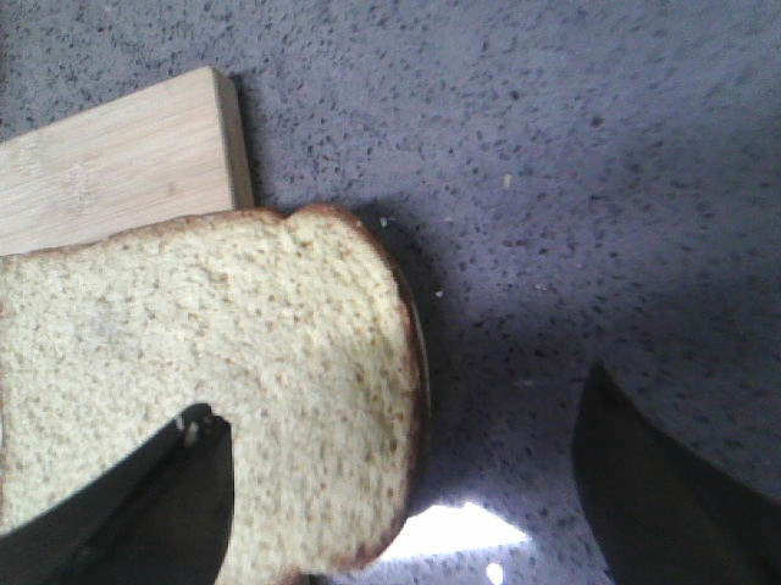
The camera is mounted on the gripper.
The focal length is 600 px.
Verify: TCP axis passes within 2.5 centimetres of the bread located at column 221, row 330. (yes/no)
no
Ignoring left-right and up-down, how far ahead of the fingers along the gripper's axis is the bread located at column 221, row 330? A rough figure will do.
The forward offset of the bread located at column 221, row 330 from the gripper's fingertips along the tool axis is 7 centimetres.
